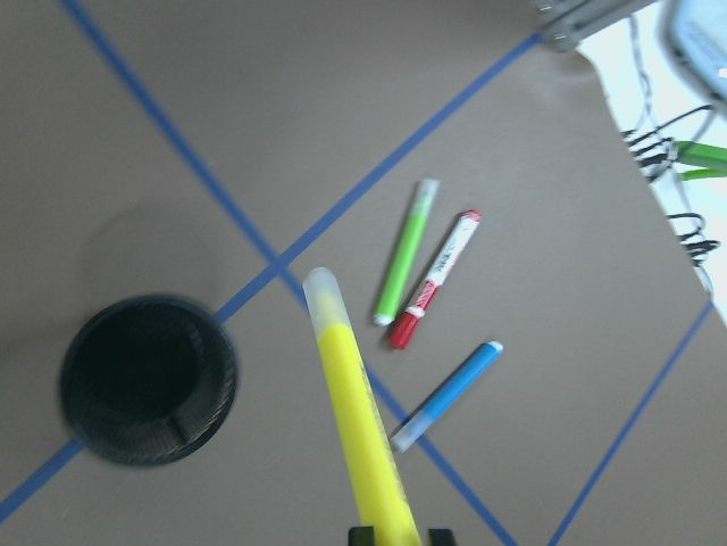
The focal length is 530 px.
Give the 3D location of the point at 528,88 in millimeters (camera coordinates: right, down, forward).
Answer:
(197, -222, 627)

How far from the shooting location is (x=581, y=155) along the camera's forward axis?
662 mm

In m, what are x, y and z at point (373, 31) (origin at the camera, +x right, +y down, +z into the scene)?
(0.009, -0.239, 0.517)

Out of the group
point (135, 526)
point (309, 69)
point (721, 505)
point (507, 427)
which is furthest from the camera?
point (721, 505)

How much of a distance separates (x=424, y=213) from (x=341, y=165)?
0.305 feet

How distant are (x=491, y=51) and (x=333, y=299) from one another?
0.478 m

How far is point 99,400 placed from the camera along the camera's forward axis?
0.343 m

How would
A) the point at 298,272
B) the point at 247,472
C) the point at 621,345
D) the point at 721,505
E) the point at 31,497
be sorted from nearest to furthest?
the point at 31,497 → the point at 247,472 → the point at 298,272 → the point at 621,345 → the point at 721,505

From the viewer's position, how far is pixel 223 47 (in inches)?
17.04

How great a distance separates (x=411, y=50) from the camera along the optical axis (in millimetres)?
538

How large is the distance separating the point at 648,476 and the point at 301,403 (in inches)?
18.17

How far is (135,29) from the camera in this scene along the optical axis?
397 millimetres

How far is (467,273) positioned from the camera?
53.3 cm

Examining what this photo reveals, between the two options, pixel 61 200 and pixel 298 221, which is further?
pixel 298 221

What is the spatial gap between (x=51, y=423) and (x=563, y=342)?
49.4cm

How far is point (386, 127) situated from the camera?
508mm

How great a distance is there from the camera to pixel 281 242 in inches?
16.98

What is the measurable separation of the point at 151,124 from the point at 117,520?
276 millimetres

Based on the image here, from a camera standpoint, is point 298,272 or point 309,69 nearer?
point 298,272

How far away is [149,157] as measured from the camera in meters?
0.388

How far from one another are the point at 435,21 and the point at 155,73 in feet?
0.996

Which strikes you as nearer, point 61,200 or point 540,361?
point 61,200

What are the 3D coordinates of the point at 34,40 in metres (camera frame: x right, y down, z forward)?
(-0.226, -0.161, 0.360)
